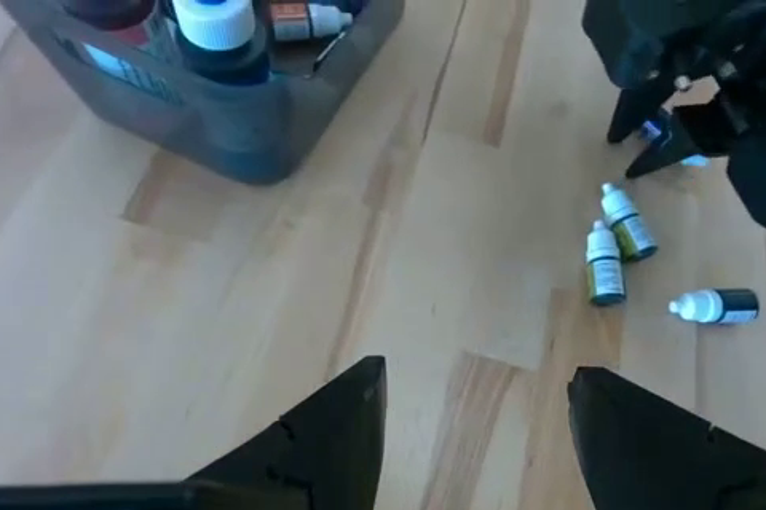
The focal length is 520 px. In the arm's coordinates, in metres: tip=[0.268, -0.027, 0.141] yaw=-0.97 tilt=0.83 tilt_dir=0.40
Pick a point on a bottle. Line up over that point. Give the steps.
Bottle: pixel (712, 305)
Spot straight below the gripper: (391, 469)
Error right in the picture: about 0.169 m
Error up in the picture: about 0.085 m
Picture right, in the arm's axes = (cos(yaw), sin(yaw)) = (cos(-0.97), sin(-0.97)) = (0.565, -0.825)
Picture up, in the arm's axes = (-sin(yaw), cos(yaw)) = (0.825, 0.565)
Move = error right * picture right + error up * picture up = 0.169 * (0.565, -0.825) + 0.085 * (0.825, 0.565) = (0.166, -0.091) m
Target = tip + move = (0.268, -0.027) + (0.166, -0.091) = (0.434, -0.118) m
Distance to move = sqrt(0.166^2 + (-0.091)^2) = 0.189 m
Lined up already (within 0.02 m)? 0.189 >= 0.02, so no
